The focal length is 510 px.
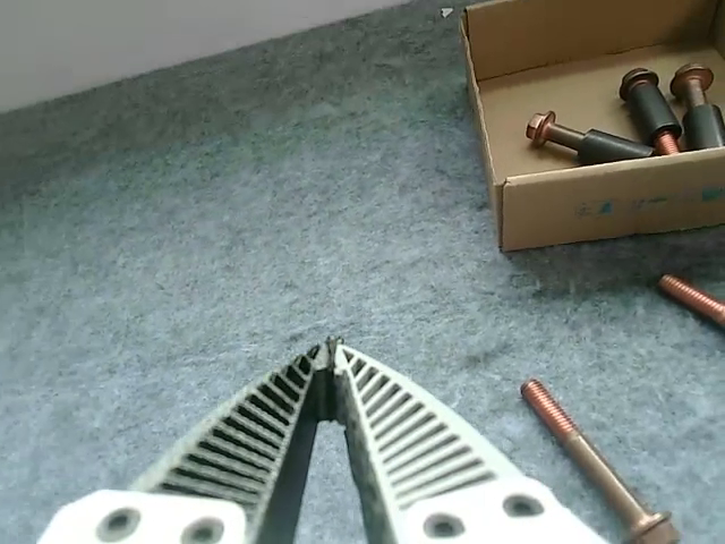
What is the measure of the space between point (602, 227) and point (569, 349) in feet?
0.204

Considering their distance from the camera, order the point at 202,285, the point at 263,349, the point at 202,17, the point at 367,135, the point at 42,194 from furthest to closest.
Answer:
1. the point at 202,17
2. the point at 42,194
3. the point at 367,135
4. the point at 202,285
5. the point at 263,349

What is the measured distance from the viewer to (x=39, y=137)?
0.437 meters

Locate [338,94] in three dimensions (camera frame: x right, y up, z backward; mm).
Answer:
(-18, 129, -374)

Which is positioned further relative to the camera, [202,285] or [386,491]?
[202,285]

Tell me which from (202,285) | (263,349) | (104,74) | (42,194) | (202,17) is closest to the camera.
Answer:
(263,349)

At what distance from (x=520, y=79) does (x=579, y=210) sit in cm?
13.8

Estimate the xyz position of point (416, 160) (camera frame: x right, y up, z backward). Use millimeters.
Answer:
(34, 69, -319)

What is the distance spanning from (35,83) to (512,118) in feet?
1.366

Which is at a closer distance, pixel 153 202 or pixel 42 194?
pixel 153 202

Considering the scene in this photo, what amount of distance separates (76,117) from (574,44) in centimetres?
39.8

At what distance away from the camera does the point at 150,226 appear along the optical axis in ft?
1.125

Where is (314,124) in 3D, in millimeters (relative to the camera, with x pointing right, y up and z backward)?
(-34, 104, -362)

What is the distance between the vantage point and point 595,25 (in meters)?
0.312

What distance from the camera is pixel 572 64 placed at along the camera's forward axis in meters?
0.331

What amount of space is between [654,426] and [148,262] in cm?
28.7

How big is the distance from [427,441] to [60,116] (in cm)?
47.9

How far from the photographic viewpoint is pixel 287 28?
43.4 centimetres

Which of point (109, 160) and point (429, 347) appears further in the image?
point (109, 160)

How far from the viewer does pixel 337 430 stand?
23.4cm

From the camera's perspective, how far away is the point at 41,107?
18.35 inches

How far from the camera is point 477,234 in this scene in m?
0.277

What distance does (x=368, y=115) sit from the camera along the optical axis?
0.354 m
